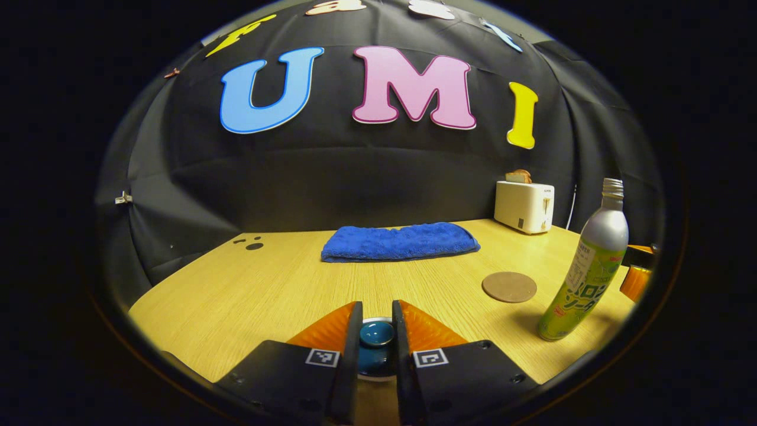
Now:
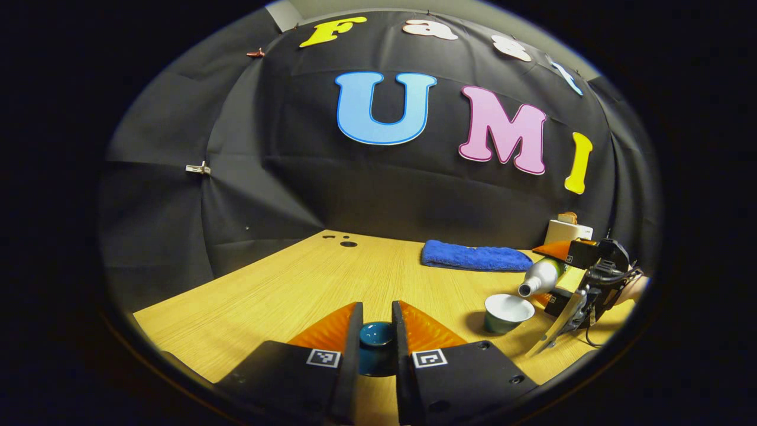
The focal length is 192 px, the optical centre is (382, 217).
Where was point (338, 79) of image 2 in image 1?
[224, 77]
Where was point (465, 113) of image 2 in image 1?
[359, 74]
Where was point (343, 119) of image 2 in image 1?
[225, 114]
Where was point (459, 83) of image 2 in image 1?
[352, 47]
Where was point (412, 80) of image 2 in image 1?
[295, 56]
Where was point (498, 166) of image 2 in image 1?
[410, 125]
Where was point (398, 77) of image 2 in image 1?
[281, 57]
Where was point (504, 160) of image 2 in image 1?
[416, 117]
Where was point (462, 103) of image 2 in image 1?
[355, 64]
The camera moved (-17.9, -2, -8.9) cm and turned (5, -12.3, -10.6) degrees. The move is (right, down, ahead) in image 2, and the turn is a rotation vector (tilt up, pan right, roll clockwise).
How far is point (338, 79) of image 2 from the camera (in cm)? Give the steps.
In image 1: (224, 77)
Lens distortion: too large to triangulate
Estimated depth ~ 49.5 cm
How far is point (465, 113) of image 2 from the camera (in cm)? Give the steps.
In image 1: (359, 74)
Lens distortion: too large to triangulate
Estimated depth ~ 51.9 cm
